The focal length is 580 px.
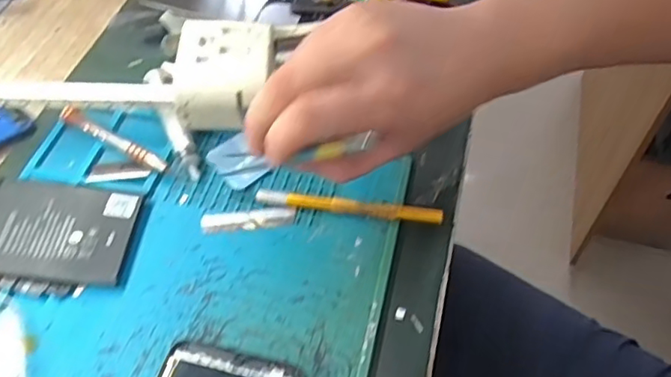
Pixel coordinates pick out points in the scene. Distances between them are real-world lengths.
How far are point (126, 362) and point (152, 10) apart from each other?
27.8 centimetres

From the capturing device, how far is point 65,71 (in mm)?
456

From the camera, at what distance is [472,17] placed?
0.311 metres

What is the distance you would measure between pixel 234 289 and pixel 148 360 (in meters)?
0.058

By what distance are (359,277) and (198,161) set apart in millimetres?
134

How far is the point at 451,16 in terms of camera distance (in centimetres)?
30.6

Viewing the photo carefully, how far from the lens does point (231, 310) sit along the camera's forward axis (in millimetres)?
325

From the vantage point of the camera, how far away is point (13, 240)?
338 millimetres

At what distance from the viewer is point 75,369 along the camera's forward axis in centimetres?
30.7

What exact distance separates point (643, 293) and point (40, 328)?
3.843 feet

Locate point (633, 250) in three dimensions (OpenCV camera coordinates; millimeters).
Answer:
(611, 128, 1164)

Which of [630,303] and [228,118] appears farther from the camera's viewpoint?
[630,303]

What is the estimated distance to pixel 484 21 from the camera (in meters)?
0.311

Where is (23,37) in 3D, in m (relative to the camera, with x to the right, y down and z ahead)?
(-0.250, -0.122, 0.476)

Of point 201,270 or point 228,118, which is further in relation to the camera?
point 228,118

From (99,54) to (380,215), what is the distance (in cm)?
26.6

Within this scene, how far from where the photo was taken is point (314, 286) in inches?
12.99

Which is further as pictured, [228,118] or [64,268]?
[228,118]

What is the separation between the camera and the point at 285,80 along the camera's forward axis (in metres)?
0.265

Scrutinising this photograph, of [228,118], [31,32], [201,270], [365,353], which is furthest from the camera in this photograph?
[31,32]

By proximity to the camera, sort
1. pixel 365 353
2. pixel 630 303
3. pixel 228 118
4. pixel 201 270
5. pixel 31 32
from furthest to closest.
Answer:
pixel 630 303
pixel 31 32
pixel 228 118
pixel 201 270
pixel 365 353

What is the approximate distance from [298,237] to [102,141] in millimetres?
154

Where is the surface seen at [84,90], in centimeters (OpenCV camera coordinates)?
(-16.1, -6.3, 37.9)
